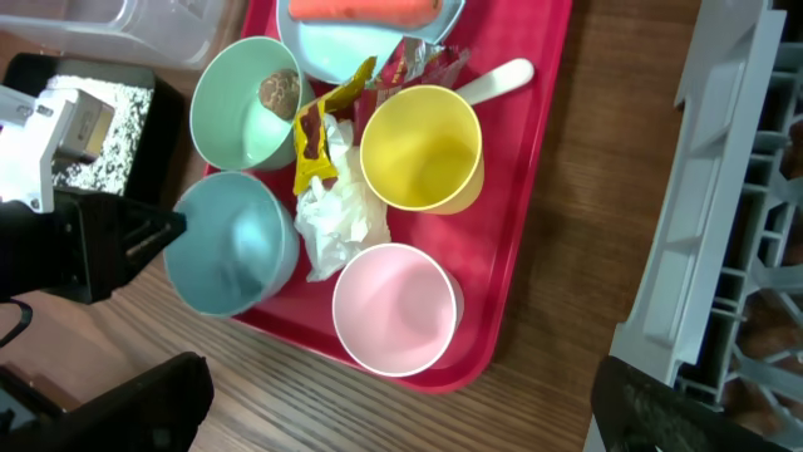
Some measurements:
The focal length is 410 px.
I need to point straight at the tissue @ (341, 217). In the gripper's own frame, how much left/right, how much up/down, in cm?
Left: 4.1 cm, then down: 4.6 cm
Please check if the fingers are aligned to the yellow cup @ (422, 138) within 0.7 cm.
No
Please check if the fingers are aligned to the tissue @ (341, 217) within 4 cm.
No
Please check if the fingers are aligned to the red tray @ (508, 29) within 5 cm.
No
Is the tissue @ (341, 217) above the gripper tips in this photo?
Yes
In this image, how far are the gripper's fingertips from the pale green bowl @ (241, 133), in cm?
36.0 cm
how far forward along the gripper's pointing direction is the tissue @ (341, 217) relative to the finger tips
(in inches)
7.7 in
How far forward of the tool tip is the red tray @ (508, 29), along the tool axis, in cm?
28.5 cm
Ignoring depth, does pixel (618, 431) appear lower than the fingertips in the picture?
Yes
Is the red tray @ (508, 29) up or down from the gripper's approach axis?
Up
